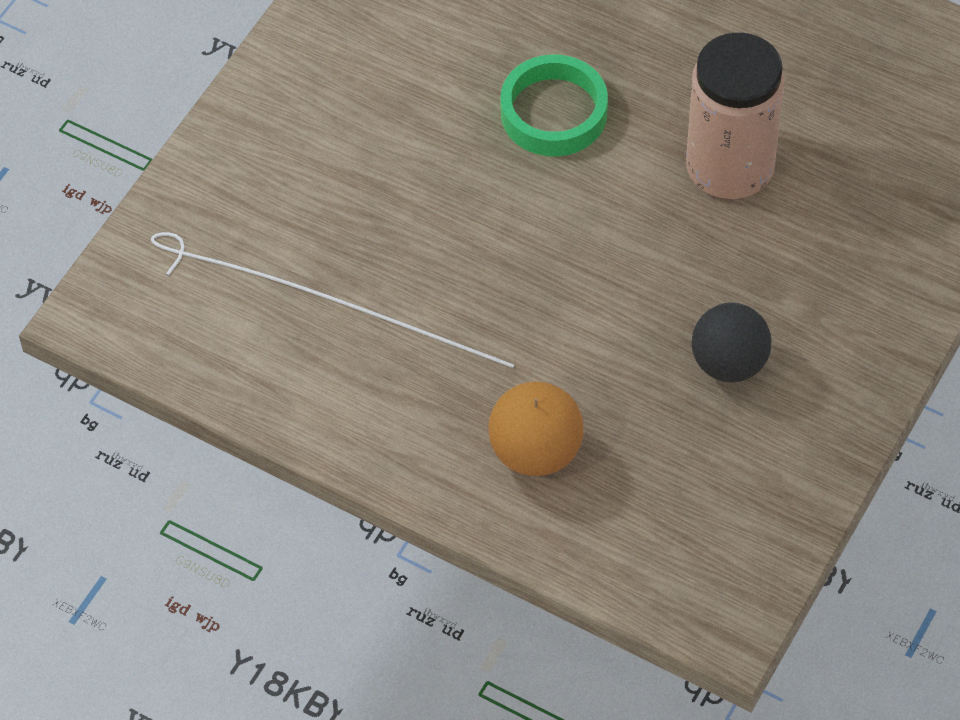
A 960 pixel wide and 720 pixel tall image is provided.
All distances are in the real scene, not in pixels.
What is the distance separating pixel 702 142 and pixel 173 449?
94.4 centimetres

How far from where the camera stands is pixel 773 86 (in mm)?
2501

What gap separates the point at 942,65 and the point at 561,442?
55.1 centimetres

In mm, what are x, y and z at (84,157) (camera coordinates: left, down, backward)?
(462, -237, -3502)

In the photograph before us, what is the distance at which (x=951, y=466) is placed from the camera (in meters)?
3.266

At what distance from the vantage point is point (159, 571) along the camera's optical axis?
10.538 ft

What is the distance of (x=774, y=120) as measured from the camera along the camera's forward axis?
2.539 m

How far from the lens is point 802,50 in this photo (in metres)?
2.703

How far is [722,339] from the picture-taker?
2469 mm

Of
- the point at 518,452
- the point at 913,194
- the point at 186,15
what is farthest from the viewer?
the point at 186,15

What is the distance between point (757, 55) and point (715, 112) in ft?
0.196

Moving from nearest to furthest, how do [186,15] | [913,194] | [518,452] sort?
[518,452], [913,194], [186,15]

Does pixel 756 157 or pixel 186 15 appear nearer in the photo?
pixel 756 157

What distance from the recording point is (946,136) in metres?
2.650

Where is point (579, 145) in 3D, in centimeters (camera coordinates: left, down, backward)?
(-8.8, -18.9, -264.0)

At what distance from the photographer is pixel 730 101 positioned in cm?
249.8

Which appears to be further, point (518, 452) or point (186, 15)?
point (186, 15)

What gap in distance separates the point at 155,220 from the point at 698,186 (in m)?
0.475

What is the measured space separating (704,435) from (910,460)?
829 mm

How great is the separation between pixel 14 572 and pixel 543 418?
0.982m

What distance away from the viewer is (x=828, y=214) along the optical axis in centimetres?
260.8

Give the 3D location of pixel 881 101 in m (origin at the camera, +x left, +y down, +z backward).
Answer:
(-0.358, -0.230, -2.672)
